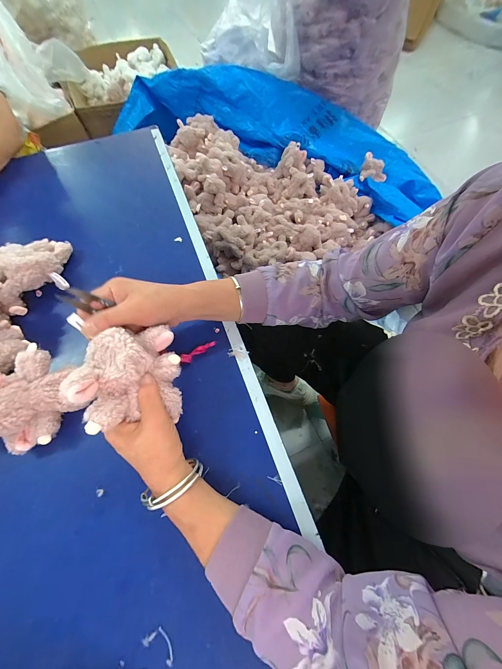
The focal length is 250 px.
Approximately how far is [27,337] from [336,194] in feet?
3.390

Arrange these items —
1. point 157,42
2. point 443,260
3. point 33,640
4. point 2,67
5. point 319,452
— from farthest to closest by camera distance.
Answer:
point 157,42, point 2,67, point 319,452, point 33,640, point 443,260

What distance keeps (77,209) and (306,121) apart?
3.198 ft

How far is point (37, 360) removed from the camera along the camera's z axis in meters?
0.315

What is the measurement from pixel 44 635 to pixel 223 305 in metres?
0.406

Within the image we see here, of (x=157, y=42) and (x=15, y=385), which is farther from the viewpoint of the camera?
(x=157, y=42)

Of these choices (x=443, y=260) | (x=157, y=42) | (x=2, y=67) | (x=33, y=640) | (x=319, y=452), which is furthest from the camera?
(x=157, y=42)

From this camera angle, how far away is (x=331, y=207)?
964 millimetres

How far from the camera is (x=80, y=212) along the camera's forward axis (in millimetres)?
535

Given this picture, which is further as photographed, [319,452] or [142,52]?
[142,52]

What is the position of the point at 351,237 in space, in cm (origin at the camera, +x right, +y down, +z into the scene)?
(40.5, -38.8, 101.3)

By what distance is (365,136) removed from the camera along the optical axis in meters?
1.043

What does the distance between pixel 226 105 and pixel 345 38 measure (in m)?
0.462

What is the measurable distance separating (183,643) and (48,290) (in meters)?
0.499

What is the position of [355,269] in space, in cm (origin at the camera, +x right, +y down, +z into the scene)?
(13.8, -8.6, 33.3)

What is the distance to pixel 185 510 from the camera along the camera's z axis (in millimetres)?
255

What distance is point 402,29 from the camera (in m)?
1.011

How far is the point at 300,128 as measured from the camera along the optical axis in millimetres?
1028

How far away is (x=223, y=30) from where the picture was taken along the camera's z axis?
953 millimetres

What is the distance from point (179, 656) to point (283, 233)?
991 mm

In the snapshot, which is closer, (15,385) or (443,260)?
(443,260)

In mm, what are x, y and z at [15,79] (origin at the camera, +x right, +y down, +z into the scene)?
(-860, -934, 924)

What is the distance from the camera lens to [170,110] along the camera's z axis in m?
1.040
